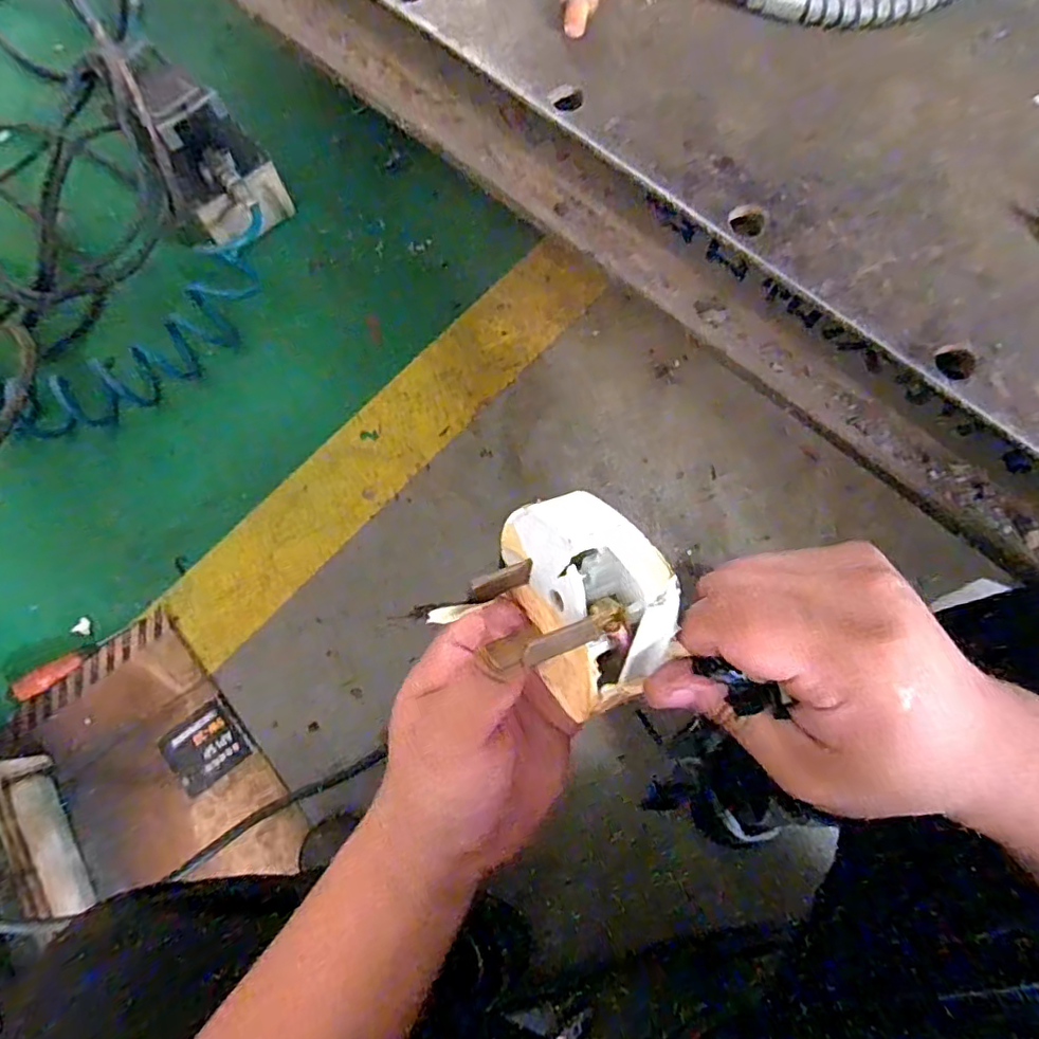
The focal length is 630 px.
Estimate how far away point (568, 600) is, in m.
0.21
